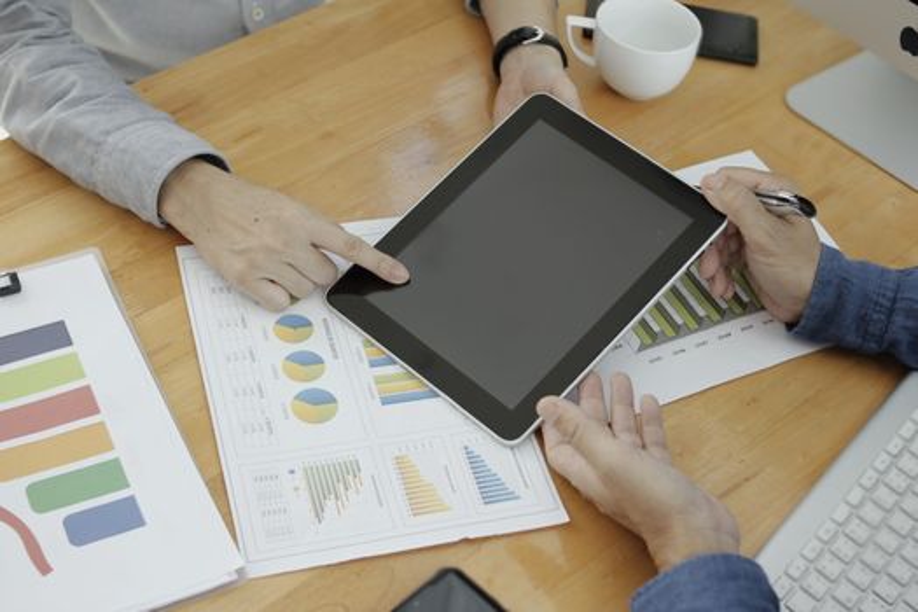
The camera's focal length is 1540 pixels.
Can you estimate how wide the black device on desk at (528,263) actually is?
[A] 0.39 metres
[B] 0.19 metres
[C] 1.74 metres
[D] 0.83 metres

[B]

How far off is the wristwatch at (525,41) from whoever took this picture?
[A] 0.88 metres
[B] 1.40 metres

[B]

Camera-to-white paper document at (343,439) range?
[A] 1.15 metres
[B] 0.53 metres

[A]

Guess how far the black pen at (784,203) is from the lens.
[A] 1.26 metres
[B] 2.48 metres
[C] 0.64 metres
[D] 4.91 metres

[A]

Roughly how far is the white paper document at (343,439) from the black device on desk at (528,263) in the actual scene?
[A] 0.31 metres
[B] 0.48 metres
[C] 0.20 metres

[C]

